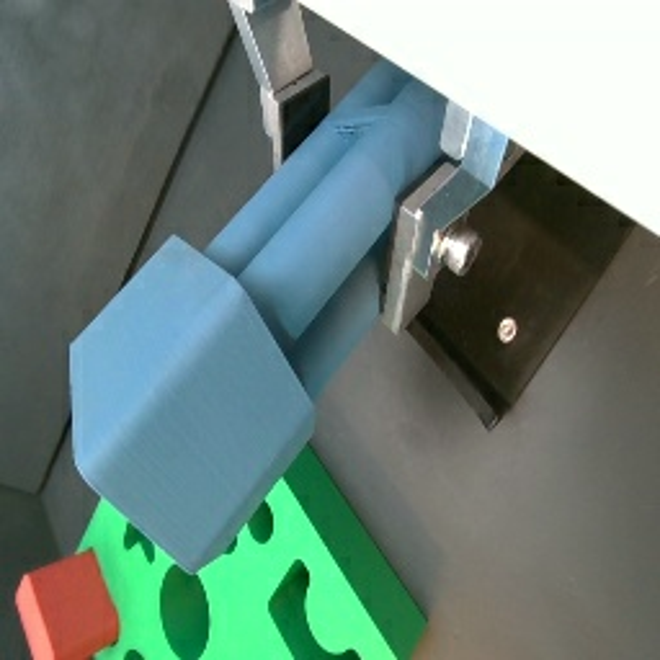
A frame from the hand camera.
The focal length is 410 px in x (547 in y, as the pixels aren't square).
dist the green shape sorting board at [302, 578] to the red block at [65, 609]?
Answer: approximately 18.7 cm
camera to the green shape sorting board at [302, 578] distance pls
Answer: approximately 29.4 cm
